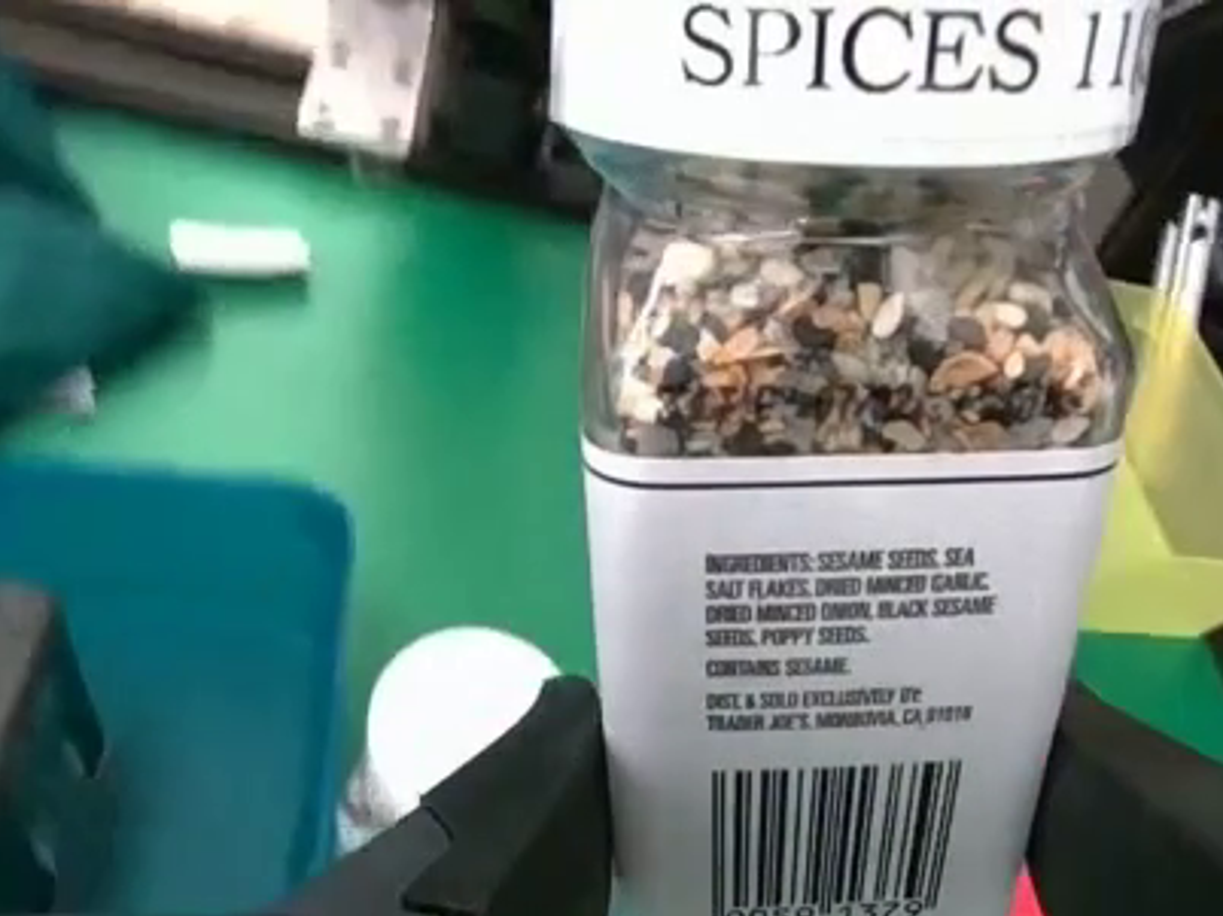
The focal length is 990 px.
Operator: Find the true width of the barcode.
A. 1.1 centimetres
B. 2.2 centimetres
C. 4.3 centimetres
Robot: B
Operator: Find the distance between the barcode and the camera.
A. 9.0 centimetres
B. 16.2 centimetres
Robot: A
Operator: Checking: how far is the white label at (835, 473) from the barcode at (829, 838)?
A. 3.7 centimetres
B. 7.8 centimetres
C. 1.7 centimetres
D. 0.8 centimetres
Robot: A
